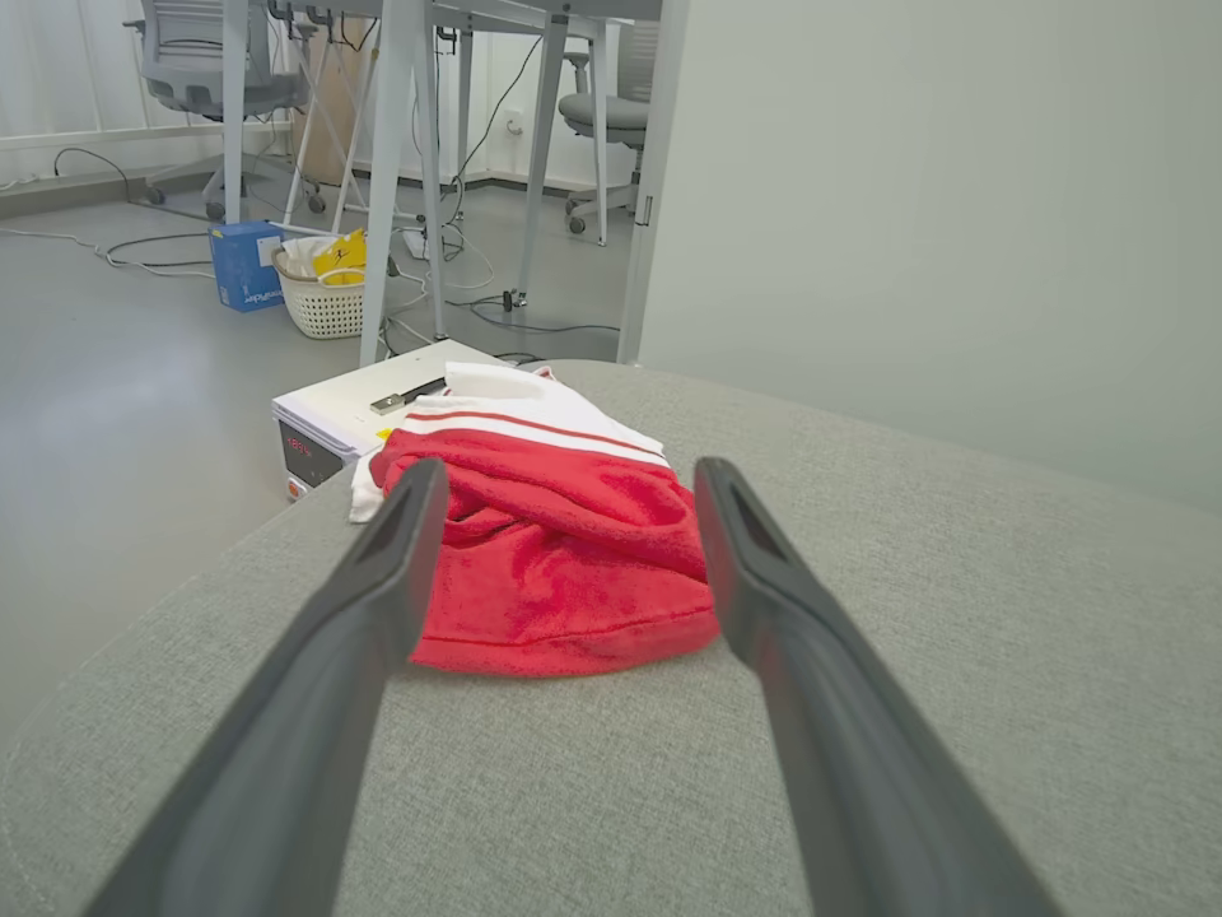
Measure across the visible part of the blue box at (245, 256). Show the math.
Physical span ≈ 21.9 cm
Edges: (245, 222), (247, 311)
Span in pixels = √((247 - 245)² + (311 - 222)²) = 89 px
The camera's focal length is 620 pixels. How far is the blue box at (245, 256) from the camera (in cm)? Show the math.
Depth = focal length · physical span / span in pixels = 620 · 21.9 / 89 = 152.6 cm
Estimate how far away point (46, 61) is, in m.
2.204
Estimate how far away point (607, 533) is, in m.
0.266
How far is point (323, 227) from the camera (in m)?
2.330
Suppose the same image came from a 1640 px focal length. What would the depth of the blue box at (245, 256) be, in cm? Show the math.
Depth = focal length · physical span / span in pixels = 1640 · 21.9 / 89 = 403.6 cm
